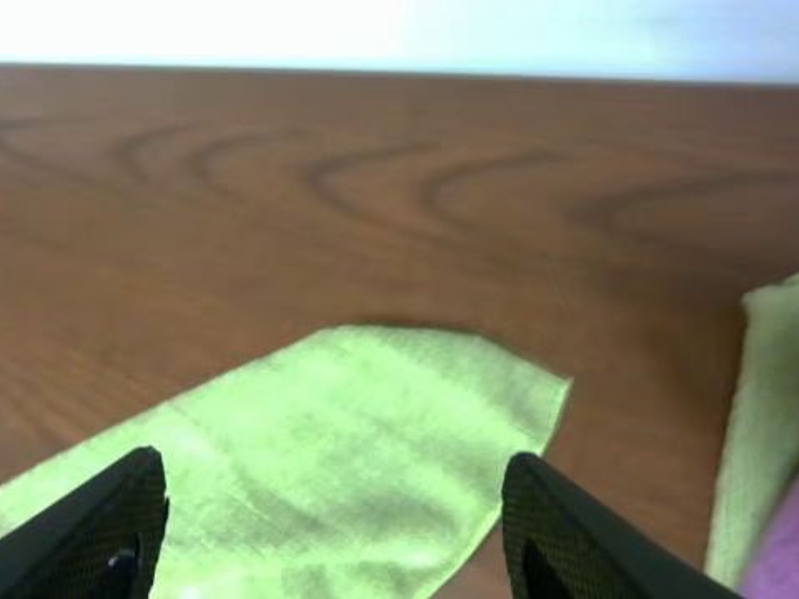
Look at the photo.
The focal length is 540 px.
The side offset from the fingertips to the green cloth at 340,448 works out to 0.5 cm to the right.
The forward offset of the green cloth at 340,448 from the gripper's fingertips along the tool axis is 18.0 cm.
